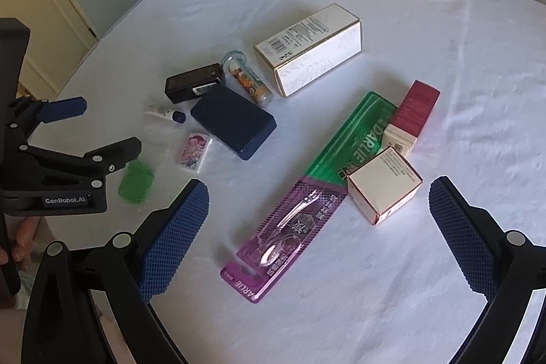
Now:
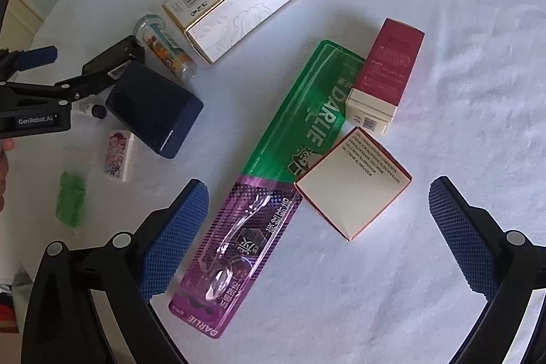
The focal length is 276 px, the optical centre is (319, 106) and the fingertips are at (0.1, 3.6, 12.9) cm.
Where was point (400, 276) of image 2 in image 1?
[410, 258]
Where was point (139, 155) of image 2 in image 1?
[214, 155]
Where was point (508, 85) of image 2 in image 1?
[500, 133]
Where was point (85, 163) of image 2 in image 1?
[158, 155]
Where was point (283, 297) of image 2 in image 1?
[320, 268]
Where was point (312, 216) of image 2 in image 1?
[351, 209]
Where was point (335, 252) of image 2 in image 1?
[364, 236]
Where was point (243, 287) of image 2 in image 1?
[290, 259]
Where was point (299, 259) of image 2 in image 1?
[337, 240]
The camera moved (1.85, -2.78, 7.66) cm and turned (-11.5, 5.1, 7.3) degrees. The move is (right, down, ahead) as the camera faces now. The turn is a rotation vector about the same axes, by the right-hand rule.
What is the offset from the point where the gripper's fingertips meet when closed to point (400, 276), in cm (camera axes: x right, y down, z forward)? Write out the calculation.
Same point in image 1: (410, 258)
Lens distortion: large, but it mostly cancels out here
With the camera's turn undone = (410, 258) rotated by (11.5, -5.1, -7.3) degrees = (391, 180)
Disparity in y = 180 - 276 = -96 px
Pixels from centre = 180 - 106 = 74 px
Depth = (focal length × move down - pixels from centre × move ahead) / disparity = (276 × (-2.78) - 74 × 7.66) / (-96) = (-767.28 - 566.84) / (-96) = -1334.12 / (-96) = 13.9 cm
Right of the camera ≈ 4.9 cm
Down from the camera ≈ 10.2 cm
From the fingertips = (right, down, depth) - fingertips = (4.9, 10.2, 13.9) - (0.1, 3.6, 12.9) = (4.8, 6.6, 1.0) cm
Between the fingers? no
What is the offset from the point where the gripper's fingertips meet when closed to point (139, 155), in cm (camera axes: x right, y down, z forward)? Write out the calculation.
Same point in image 1: (214, 155)
Lens distortion: too large to triangulate
Depth ≈ 18.4 cm
Right of the camera ≈ -14.4 cm
Down from the camera ≈ 3.9 cm
From the fingertips = (right, down, depth) - fingertips = (-14.4, 3.9, 18.4) - (0.1, 3.6, 12.9) = (-14.5, 0.3, 5.5) cm
Between the fingers? no
